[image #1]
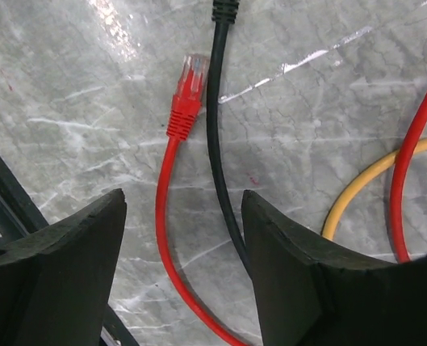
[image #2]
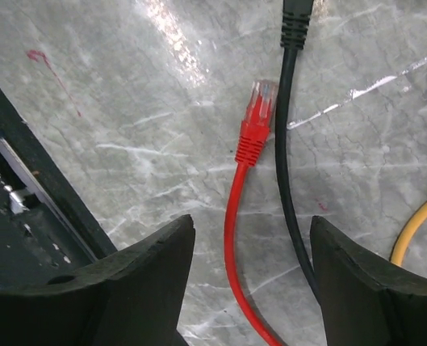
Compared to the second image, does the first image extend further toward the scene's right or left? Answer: right
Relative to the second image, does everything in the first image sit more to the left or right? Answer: left
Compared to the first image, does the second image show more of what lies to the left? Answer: yes
